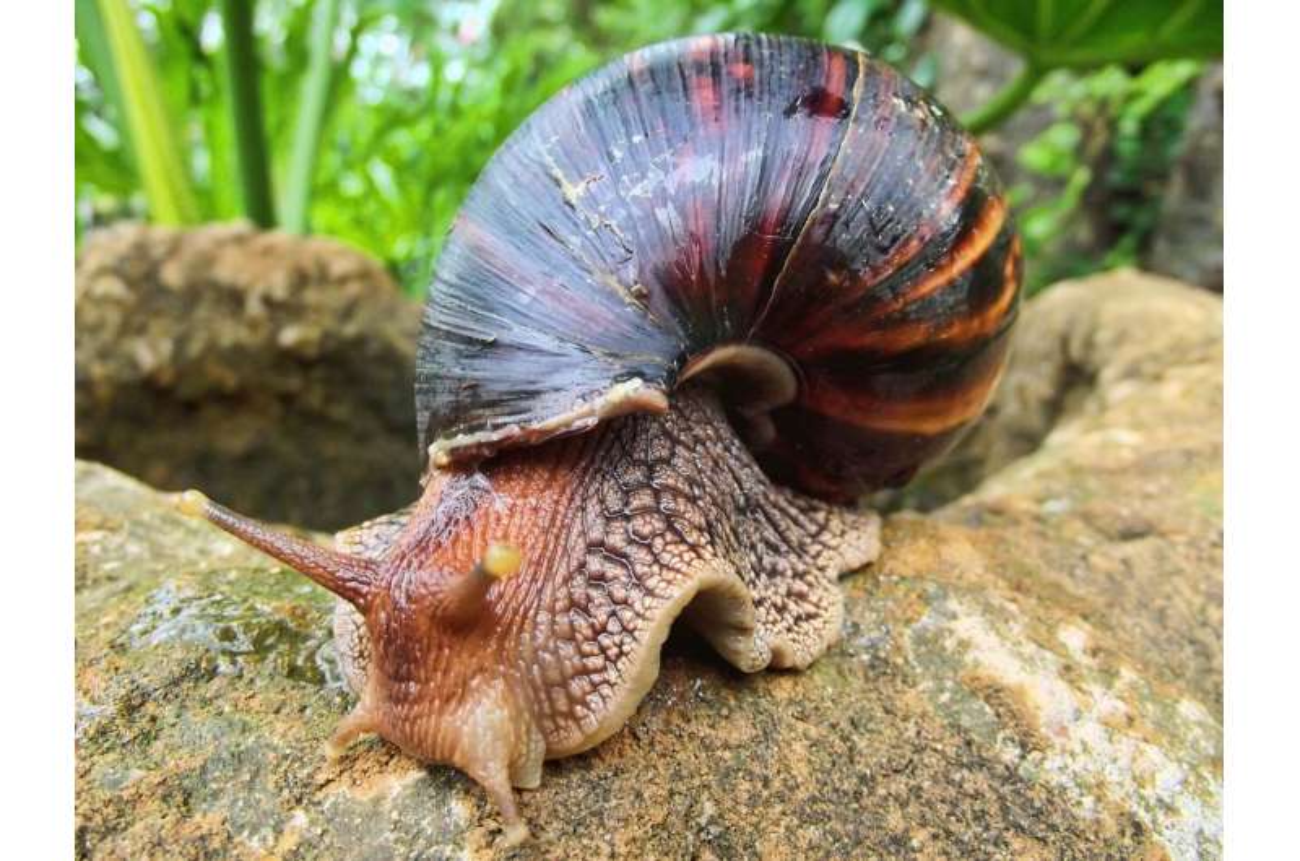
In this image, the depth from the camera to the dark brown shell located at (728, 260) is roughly 14.6 cm.
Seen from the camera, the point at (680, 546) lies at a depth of 14.2 cm.
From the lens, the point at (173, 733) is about 13.2 cm away.
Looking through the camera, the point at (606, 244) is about 14.2 cm away.
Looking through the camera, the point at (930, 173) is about 15.4 cm away.
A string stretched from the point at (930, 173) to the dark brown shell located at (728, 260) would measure 2.9 cm.
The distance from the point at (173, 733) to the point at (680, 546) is 5.9 cm.
